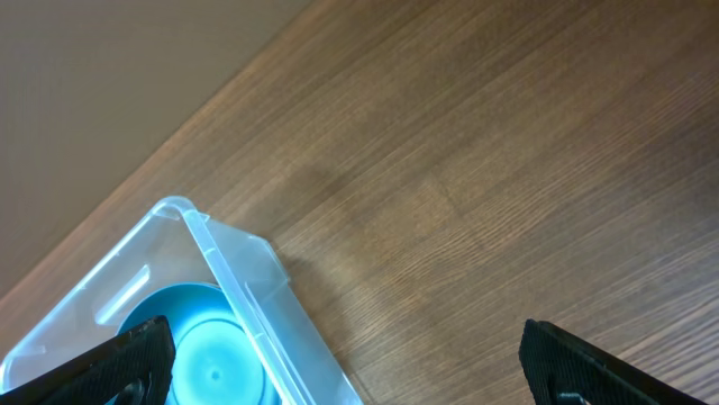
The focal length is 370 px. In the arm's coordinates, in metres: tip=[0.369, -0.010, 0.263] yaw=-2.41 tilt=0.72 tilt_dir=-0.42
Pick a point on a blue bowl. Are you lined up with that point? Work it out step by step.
Blue bowl: pixel (218, 370)
Where the gripper would land if it went straight down: (453, 297)
Gap right in the picture ≈ -0.239 m
Gap up in the picture ≈ -0.078 m
Picture right, in the arm's axes = (cos(yaw), sin(yaw)) = (cos(-2.41), sin(-2.41)) = (-0.744, -0.668)
Picture up, in the arm's axes = (-sin(yaw), cos(yaw)) = (0.668, -0.744)
Move = gap right * picture right + gap up * picture up = -0.239 * (-0.744, -0.668) + (-0.078) * (0.668, -0.744) = (0.126, 0.218) m
Target = tip + move = (0.369, -0.010) + (0.126, 0.218) = (0.495, 0.208) m
Length of the move = sqrt(0.126^2 + 0.218^2) = 0.252 m
Lined up (within 0.02 m)? 0.252 >= 0.02, so no
